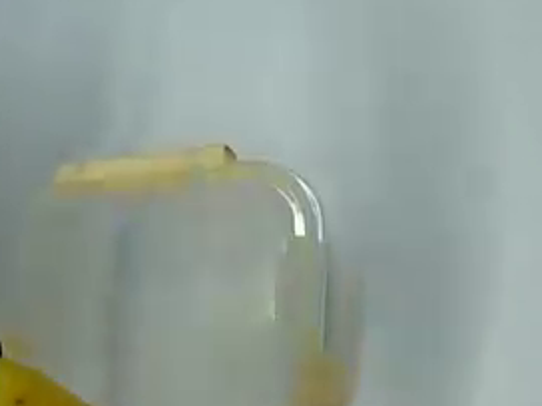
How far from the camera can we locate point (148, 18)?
22.8 cm

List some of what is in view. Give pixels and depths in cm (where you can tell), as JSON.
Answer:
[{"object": "table", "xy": [529, 50], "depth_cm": 18.7}, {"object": "clear plastic container", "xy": [168, 309]}]

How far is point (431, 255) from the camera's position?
18.0cm

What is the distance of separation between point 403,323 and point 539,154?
0.354ft

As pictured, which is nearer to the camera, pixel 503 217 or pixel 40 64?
pixel 503 217

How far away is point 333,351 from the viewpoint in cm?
18.0

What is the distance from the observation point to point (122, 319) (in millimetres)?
198

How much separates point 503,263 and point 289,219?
0.103m

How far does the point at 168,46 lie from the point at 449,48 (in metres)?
0.151

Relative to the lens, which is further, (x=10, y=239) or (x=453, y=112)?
(x=10, y=239)

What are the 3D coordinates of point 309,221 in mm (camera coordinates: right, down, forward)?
(18, 8, 190)

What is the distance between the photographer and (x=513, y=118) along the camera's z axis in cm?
18.3

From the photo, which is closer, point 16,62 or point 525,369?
point 525,369

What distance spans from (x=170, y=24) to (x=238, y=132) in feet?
0.270

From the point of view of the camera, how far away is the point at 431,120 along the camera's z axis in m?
0.190

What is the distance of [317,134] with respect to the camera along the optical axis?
0.650 ft

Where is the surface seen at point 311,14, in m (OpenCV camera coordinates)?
(0.024, -0.101, 0.209)

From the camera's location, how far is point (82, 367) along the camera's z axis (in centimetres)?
19.8
